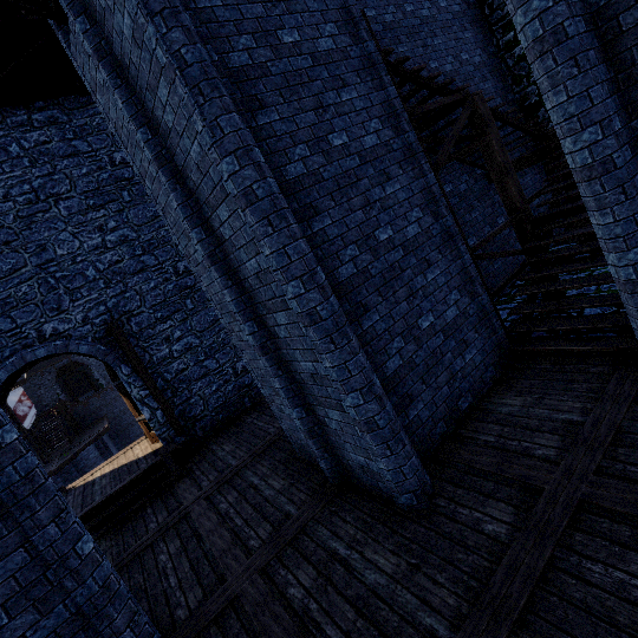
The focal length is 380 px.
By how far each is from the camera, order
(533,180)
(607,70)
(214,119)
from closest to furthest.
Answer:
(214,119) < (607,70) < (533,180)

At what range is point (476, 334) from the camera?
21.0ft

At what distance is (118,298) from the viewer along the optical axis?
402 inches

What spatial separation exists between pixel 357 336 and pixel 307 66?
3816 mm

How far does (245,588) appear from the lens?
16.7 feet

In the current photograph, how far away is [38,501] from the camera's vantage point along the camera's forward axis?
415cm

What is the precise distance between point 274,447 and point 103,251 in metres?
6.84

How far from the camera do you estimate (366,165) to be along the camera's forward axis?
5492mm

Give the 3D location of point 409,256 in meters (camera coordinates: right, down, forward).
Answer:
(1.40, -0.97, 5.77)

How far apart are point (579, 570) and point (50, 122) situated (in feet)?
43.8

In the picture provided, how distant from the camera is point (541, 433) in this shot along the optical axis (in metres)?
4.97

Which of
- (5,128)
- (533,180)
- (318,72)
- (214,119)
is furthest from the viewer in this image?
(533,180)

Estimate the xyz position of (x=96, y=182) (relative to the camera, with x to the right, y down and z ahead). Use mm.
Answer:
(-5992, -3696, 10100)

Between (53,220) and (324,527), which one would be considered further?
(53,220)

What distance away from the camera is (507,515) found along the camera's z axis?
164 inches

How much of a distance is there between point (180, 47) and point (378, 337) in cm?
410

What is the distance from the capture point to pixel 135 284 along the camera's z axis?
10.4 meters

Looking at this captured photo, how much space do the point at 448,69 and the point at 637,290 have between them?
8309mm

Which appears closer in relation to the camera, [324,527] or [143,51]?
[143,51]

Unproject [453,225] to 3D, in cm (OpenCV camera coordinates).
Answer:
(227, -160, 628)

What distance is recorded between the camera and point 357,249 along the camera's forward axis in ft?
17.3

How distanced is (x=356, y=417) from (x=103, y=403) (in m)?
40.1

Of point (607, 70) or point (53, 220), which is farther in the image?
point (53, 220)
